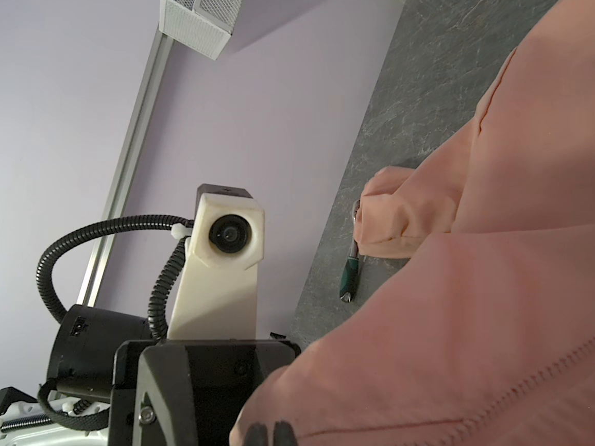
Which of the spot at <590, 38> or the spot at <313, 56> is the shorter distance from the camera? Answer in a sentence. In this photo, of the spot at <590, 38> and the spot at <313, 56>, the one closer to the camera is the spot at <590, 38>.
Is the spot at <585, 87> in excess of 50cm from the lens? no
What depth does the camera see the spot at <324, 291> at? Answer in a sentence. From the viewpoint of this photo, the spot at <324, 291> is 62.0cm away.
What's the range from the camera to the spot at <408, 76>? Answer in a sentence. The estimated depth of the spot at <408, 76> from the camera is 59.2cm.
In this picture, how far from the camera is the spot at <341, 196>? Answer in a sentence. In camera coordinates, the spot at <341, 196> has a depth of 67.2cm.
In this picture, how far from the camera is the spot at <72, 276>? Tell me briefly. The spot at <72, 276> appears at a camera distance of 59.8cm.
